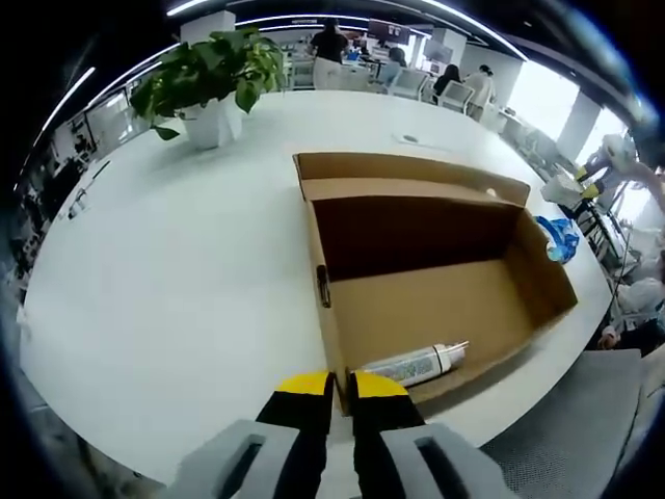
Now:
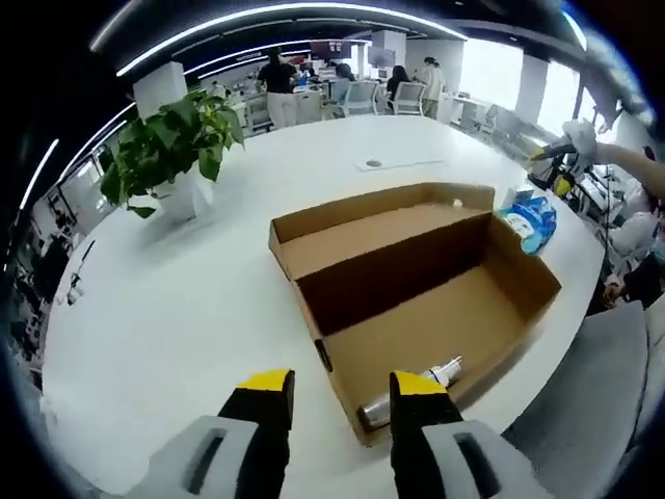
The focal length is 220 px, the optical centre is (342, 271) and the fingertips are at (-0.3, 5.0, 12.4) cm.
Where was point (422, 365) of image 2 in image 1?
[428, 339]
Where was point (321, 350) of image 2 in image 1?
[322, 282]
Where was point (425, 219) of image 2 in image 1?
[456, 192]
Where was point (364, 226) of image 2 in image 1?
[392, 183]
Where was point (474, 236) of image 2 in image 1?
[501, 226]
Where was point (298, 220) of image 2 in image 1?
[325, 161]
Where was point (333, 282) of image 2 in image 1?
[351, 217]
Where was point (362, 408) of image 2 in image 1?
[352, 370]
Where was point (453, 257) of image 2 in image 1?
[477, 239]
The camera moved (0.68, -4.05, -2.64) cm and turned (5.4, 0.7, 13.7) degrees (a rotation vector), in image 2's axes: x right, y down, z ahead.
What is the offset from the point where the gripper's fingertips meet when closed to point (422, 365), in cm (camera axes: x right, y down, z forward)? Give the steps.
In image 1: (428, 339)
Lens distortion: too large to triangulate
Depth ≈ 22.5 cm
Right of the camera ≈ 9.3 cm
Down from the camera ≈ 10.8 cm
Offset = (right, down, depth) - fingertips = (9.3, 10.8, 22.5) - (-0.3, 5.0, 12.4) = (9.6, 5.8, 10.1) cm
Between the fingers? no
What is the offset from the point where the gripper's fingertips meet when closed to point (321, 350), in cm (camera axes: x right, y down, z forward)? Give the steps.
In image 1: (322, 282)
Lens distortion: too large to triangulate
Depth ≈ 16.6 cm
Right of the camera ≈ -1.7 cm
Down from the camera ≈ 6.3 cm
Offset = (right, down, depth) - fingertips = (-1.7, 6.3, 16.6) - (-0.3, 5.0, 12.4) = (-1.4, 1.3, 4.2) cm
Between the fingers? no
